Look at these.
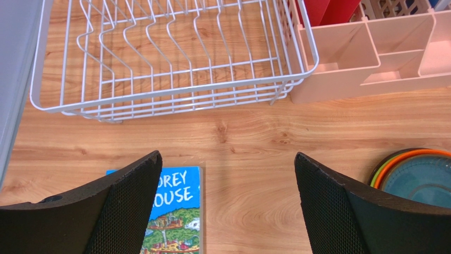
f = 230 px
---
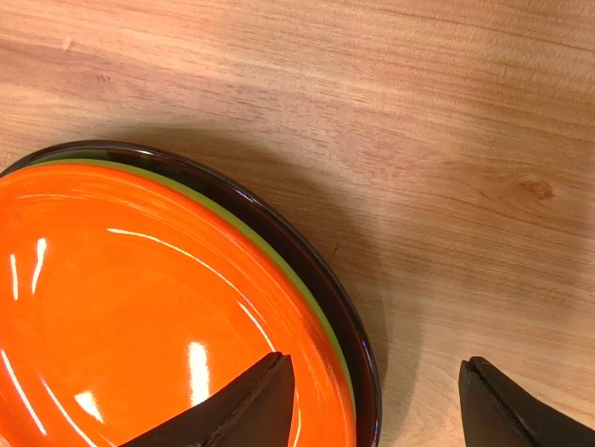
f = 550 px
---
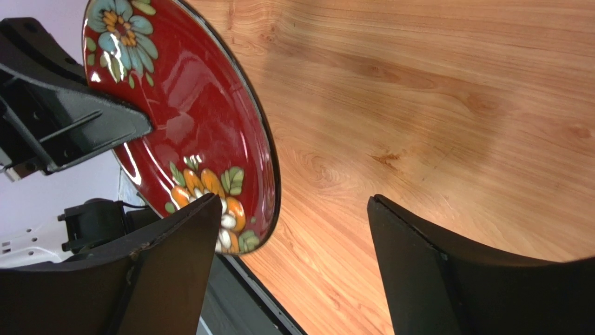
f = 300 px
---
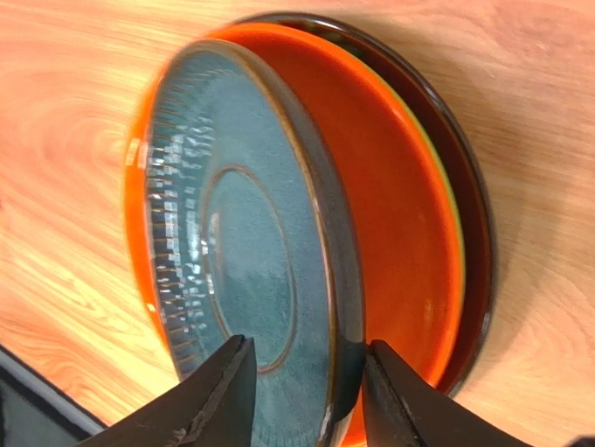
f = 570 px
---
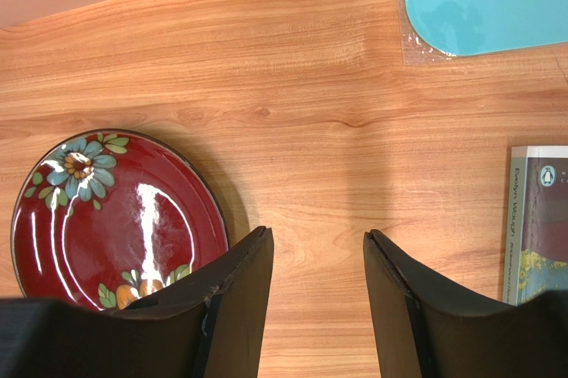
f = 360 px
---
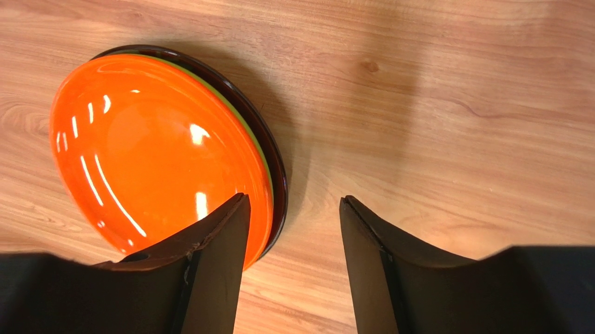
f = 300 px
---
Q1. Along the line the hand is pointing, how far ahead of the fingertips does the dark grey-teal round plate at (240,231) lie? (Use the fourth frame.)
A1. Approx. 4.3 cm

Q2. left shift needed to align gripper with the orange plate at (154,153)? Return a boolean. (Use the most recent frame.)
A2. True

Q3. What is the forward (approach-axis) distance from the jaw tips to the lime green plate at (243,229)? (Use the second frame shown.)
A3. Approx. 2.3 cm

